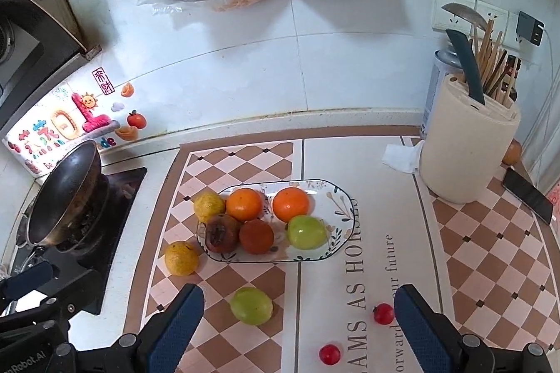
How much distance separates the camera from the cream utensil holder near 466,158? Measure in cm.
It's roughly 34.6 cm from the lens.
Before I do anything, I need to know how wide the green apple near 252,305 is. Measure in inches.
Roughly 2.5 in.
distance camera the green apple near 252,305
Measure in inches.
The green apple near 252,305 sits about 13.5 in away.
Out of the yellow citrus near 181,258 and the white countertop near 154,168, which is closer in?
the yellow citrus
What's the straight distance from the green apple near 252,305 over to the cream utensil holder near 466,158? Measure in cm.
Around 40.3 cm, point to point.
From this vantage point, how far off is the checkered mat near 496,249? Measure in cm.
37.2 cm.
